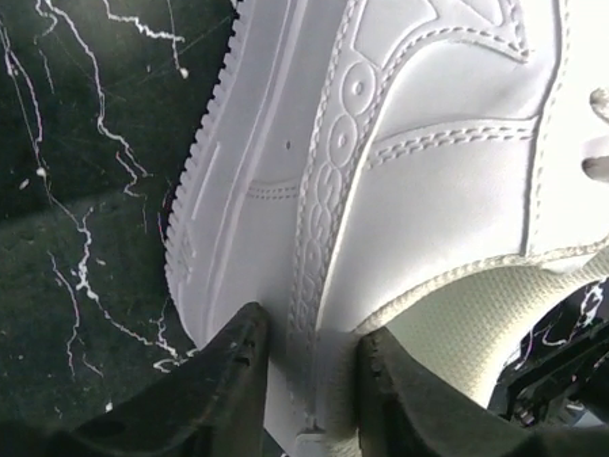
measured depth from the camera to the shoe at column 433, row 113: 117 mm.
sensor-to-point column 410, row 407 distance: 80 mm.
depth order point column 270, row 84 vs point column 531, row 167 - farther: Point column 270, row 84.
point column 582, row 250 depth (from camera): 129 mm.
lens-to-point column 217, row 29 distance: 166 mm.
